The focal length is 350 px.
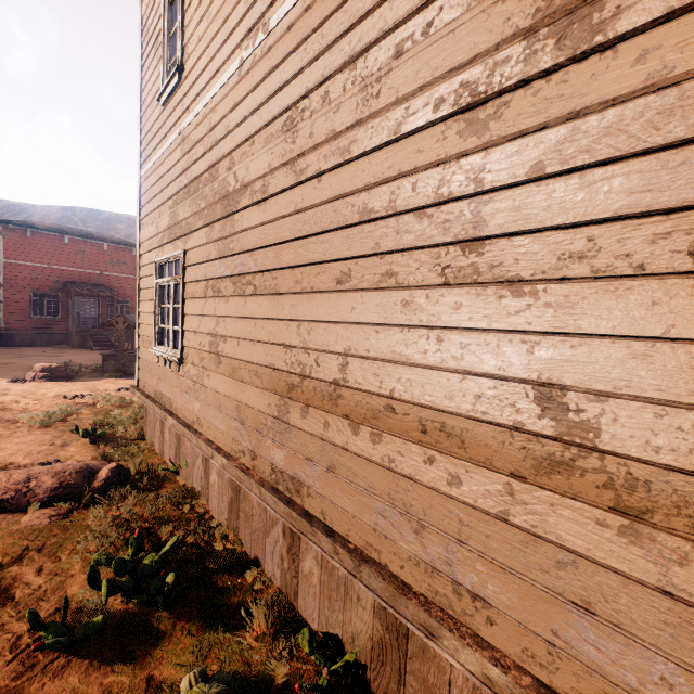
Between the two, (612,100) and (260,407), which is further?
(260,407)

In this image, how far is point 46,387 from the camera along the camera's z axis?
10.7 m

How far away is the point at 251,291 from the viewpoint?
331cm

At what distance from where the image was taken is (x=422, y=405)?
74.1 inches

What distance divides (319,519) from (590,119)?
2.71 m

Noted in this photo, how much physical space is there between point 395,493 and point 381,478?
128 millimetres

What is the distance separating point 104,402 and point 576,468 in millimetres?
10484

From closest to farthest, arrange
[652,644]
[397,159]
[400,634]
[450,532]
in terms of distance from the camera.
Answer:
[652,644], [450,532], [397,159], [400,634]

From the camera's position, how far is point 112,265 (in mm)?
24016

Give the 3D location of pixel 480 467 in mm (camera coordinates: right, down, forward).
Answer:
(641, 578, 1660)

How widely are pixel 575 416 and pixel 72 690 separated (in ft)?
11.3

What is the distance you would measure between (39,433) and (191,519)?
16.9 feet

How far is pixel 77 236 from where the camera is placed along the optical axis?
22172mm

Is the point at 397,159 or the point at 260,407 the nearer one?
the point at 397,159

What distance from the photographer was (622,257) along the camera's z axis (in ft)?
4.09

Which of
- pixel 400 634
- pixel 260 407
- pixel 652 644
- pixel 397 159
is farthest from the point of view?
pixel 260 407

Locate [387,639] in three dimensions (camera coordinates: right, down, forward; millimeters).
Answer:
(262, 1885, 2238)

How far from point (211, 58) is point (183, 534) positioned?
214 inches

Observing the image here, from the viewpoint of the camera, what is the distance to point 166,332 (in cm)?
555

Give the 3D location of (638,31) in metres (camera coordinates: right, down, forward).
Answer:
(1.02, -1.10, 1.22)

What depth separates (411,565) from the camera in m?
1.96

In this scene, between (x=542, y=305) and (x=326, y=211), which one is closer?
(x=542, y=305)

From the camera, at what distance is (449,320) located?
1.76 metres
